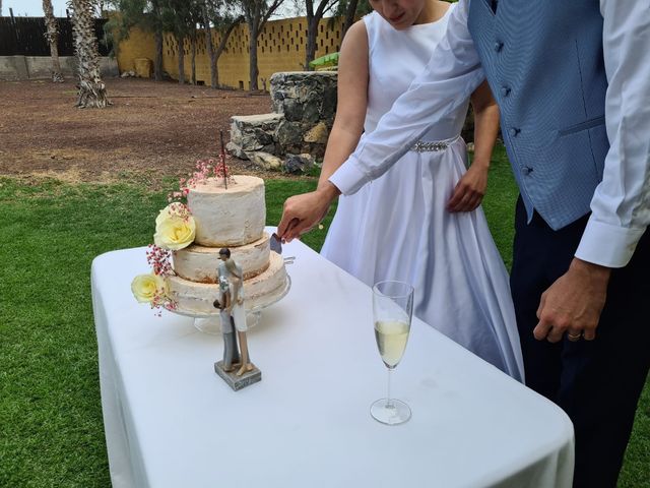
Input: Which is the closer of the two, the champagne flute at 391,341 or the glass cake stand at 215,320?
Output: the champagne flute
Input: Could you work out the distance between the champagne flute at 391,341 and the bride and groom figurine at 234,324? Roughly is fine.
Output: about 1 foot
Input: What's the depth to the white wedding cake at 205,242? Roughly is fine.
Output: about 5 feet
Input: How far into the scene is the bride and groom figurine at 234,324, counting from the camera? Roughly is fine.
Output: about 5 feet
